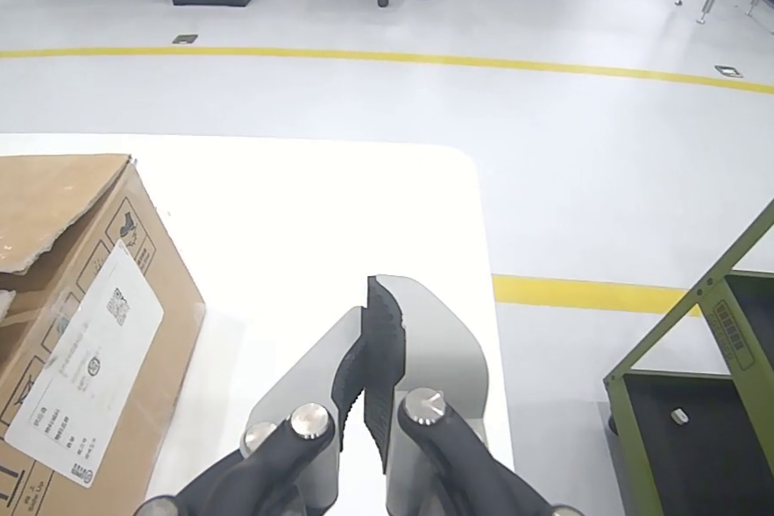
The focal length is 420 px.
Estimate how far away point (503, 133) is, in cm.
162.6
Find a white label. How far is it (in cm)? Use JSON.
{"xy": [67, 417], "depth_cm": 21.5}
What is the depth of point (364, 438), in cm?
32.2
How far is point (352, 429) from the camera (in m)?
0.325
